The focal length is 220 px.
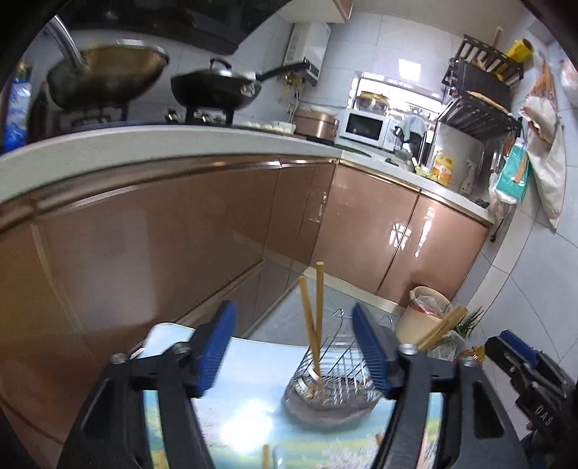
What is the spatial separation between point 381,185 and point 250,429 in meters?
1.085

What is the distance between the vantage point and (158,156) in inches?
9.67

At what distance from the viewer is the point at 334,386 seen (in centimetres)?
25.1

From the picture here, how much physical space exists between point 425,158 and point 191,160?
1.621 metres

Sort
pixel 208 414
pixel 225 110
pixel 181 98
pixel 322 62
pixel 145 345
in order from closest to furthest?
1. pixel 208 414
2. pixel 145 345
3. pixel 181 98
4. pixel 225 110
5. pixel 322 62

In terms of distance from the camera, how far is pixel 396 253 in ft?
3.593

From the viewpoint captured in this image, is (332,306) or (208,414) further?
(332,306)

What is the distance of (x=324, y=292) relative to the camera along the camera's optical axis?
1.302 m

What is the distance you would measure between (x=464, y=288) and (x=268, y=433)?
1161mm

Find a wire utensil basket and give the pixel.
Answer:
[332, 375]

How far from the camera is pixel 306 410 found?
24.3cm

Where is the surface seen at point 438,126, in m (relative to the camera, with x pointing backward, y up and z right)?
(-1.158, 0.848, 1.024)

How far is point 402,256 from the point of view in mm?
1084

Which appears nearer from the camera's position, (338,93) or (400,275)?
(400,275)

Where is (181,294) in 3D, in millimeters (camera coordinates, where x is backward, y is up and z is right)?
(-410, -101, -231)

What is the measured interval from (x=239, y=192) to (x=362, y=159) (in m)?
0.776

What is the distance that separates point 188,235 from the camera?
1.228ft

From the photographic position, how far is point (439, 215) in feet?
3.028
